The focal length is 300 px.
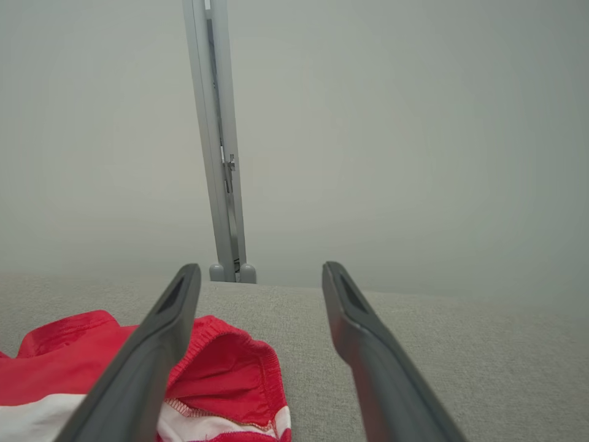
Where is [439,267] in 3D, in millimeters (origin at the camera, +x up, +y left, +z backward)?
(-98, -299, -659)

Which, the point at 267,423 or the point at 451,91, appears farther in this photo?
the point at 451,91

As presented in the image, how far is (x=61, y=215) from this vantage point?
2.324 ft

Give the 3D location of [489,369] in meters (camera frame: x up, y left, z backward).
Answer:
(-0.139, -0.182, -0.289)

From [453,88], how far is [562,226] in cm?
33.1

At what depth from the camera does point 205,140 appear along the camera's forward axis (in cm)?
61.7

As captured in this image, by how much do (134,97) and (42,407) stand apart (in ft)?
1.95

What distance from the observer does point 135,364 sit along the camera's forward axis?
0.06 metres

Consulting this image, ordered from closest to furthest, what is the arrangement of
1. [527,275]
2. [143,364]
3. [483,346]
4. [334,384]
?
[143,364] → [334,384] → [483,346] → [527,275]

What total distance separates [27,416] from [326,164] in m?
0.56

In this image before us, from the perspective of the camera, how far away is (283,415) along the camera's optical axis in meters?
0.21

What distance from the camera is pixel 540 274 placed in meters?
0.64

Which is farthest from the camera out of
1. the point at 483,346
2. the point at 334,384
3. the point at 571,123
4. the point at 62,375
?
the point at 571,123

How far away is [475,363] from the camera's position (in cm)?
29.7

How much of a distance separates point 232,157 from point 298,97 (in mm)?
172

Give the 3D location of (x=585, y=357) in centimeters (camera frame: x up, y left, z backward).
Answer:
(-13.6, -28.8, -31.1)

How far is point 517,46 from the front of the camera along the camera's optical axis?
0.51 m

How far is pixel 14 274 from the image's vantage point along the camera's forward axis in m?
0.46

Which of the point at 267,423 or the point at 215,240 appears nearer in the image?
the point at 267,423

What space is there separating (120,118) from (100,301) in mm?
415

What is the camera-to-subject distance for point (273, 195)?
25.56 inches

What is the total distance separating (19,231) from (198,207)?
552mm

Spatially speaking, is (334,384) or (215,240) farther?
(215,240)
